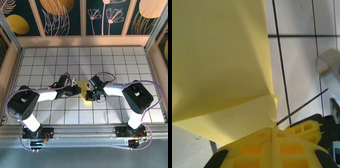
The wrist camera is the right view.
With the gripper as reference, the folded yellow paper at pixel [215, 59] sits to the left.
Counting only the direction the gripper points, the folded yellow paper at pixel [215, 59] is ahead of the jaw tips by 3.7 cm.
